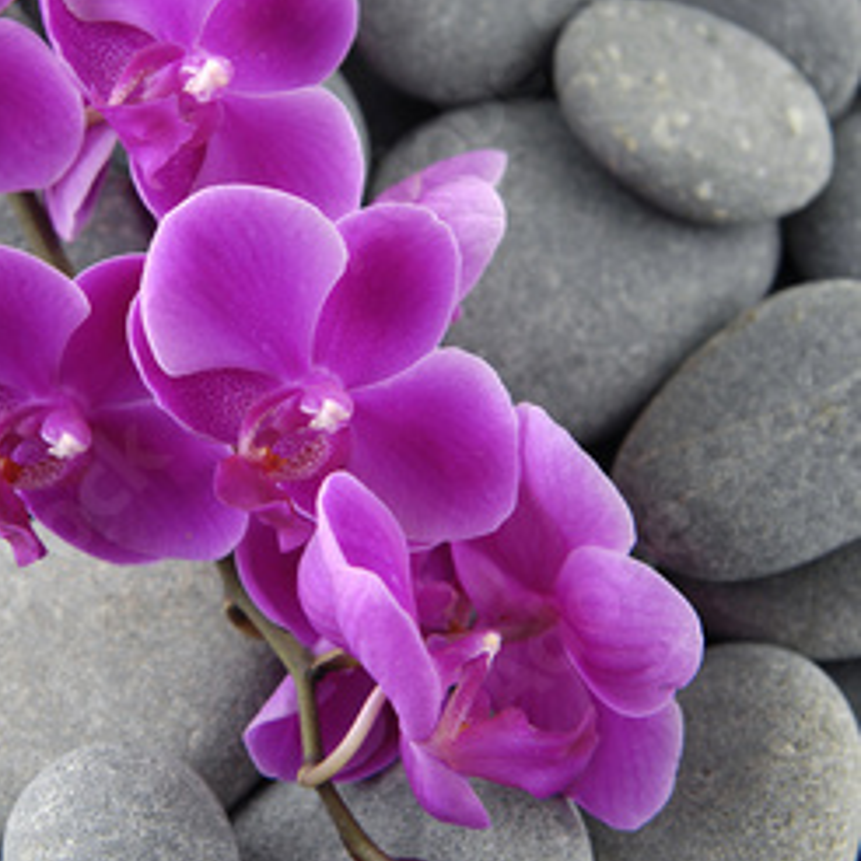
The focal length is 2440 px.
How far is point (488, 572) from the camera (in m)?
0.375
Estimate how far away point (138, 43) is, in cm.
37.0
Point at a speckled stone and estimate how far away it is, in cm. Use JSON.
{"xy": [586, 271], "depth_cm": 46.0}
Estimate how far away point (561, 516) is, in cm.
36.5
